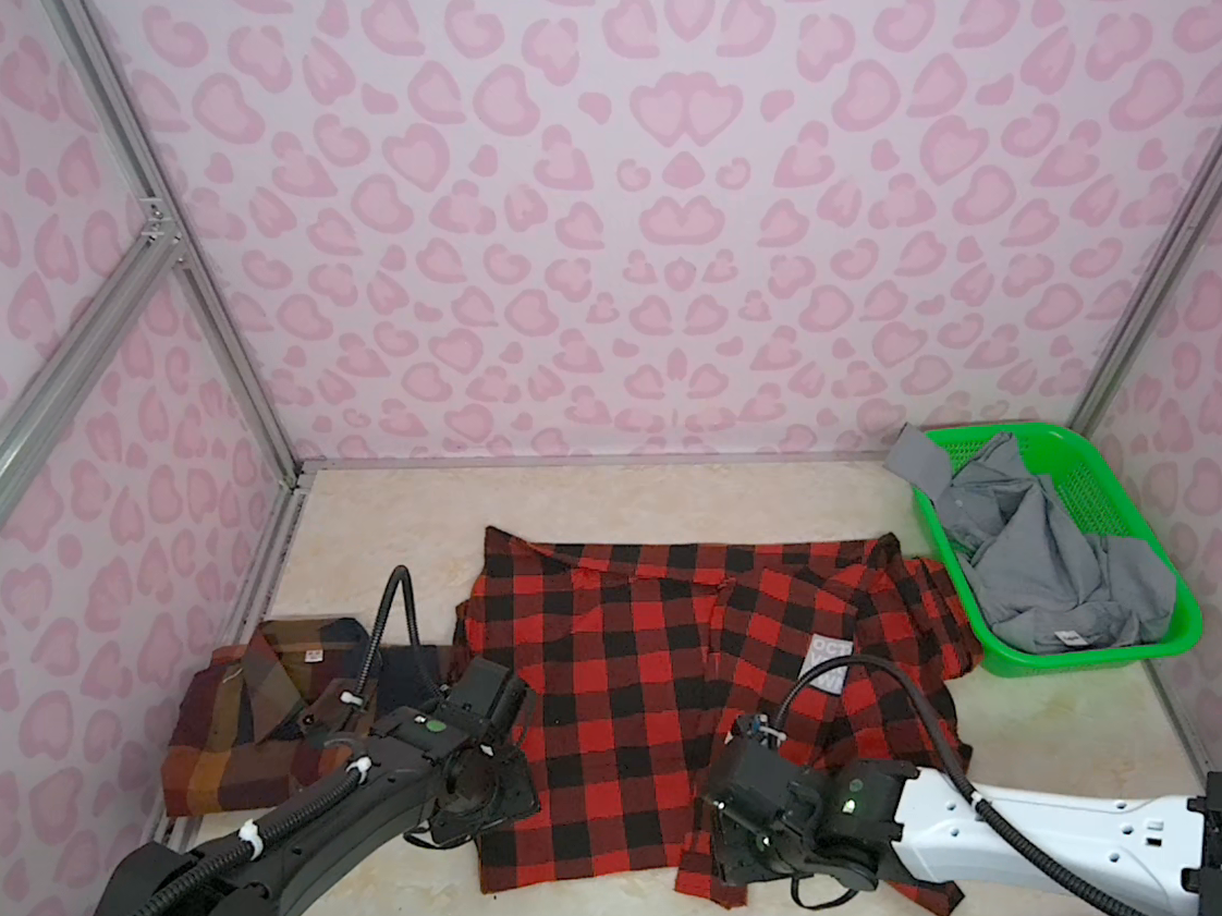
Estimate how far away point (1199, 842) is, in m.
0.450
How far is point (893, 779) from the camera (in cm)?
58.7
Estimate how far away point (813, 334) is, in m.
1.104
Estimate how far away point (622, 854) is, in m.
0.858
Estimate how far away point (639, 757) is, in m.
0.937
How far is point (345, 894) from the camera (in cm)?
83.9
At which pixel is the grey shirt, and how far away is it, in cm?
(1051, 583), 104.0 cm
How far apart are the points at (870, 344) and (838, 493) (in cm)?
21.6
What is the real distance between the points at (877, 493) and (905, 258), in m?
0.332
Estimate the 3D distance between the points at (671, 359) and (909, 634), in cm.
48.3
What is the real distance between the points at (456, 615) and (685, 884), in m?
0.429
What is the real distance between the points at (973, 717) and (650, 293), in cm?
65.4
